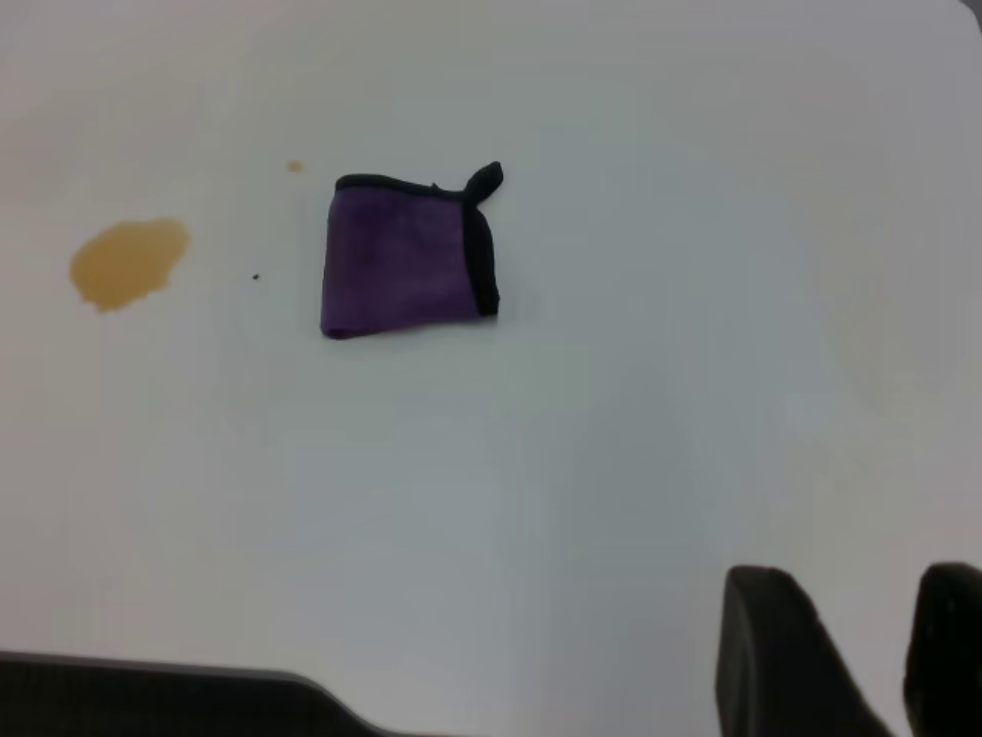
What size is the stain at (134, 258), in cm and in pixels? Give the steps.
Real size ~ 7.5 cm
Endpoints: (76, 286), (189, 233)
Apparent size = sqrt((189 - 76)**2 + (286 - 233)**2) = 125 px
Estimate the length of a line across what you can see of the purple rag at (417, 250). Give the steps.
Real size ~ 10.3 cm
Endpoints: (326, 258), (491, 245)
Apparent size = sqrt((491 - 326)**2 + (258 - 245)**2) = 166 px
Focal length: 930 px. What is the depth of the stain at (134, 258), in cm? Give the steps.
Depth = focal length * real size / apparent size = 930 * 7.5 / 125 = 55.8 cm
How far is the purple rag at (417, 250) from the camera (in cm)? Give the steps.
Depth = focal length * real size / apparent size = 930 * 10.3 / 166 = 57.7 cm
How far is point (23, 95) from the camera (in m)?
0.666
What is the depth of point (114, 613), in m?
0.477
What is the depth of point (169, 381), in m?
0.546
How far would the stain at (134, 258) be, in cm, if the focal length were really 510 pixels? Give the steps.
Depth = focal length * real size / apparent size = 510 * 7.5 / 125 = 30.6 cm
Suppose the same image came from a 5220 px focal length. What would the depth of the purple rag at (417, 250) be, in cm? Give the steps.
Depth = focal length * real size / apparent size = 5220 * 10.3 / 166 = 323.9 cm
